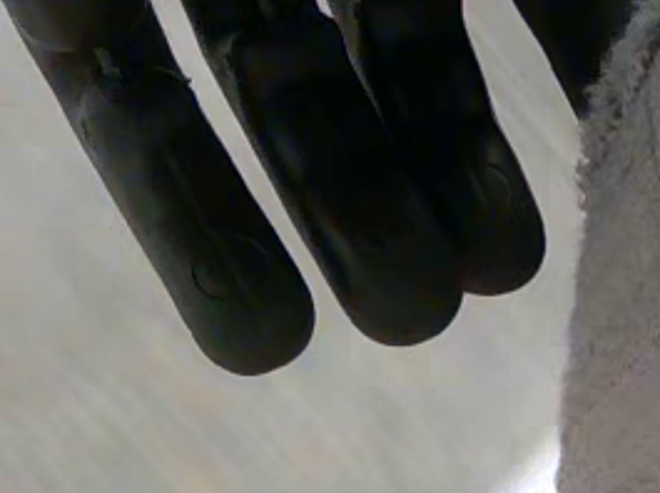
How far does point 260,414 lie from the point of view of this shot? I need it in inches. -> 23.8
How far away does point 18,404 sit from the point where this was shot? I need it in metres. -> 0.589
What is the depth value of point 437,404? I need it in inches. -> 24.4
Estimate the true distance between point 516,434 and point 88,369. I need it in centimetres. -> 26.5
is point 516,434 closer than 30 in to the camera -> Yep.
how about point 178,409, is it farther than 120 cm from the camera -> Nope.
